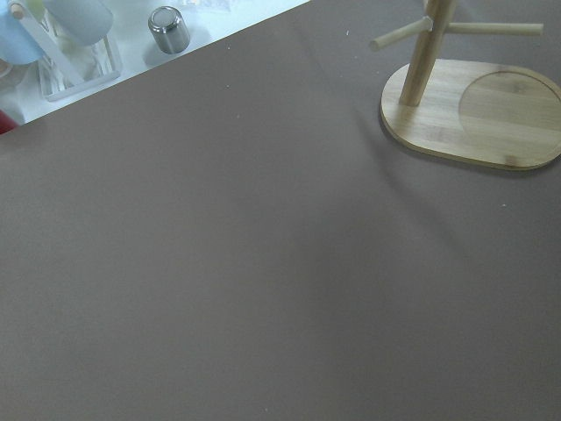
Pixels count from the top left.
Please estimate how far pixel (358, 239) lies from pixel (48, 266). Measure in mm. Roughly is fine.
Roughly 358mm.
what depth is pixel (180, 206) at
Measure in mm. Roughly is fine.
Roughly 483mm.
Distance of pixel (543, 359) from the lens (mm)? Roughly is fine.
Roughly 390mm.
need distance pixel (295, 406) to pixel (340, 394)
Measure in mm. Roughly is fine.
Roughly 45mm.
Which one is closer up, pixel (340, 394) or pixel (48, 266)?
Pixel (340, 394).
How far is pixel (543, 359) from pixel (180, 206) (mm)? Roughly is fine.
Roughly 411mm.
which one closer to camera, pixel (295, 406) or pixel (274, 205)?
Pixel (295, 406).
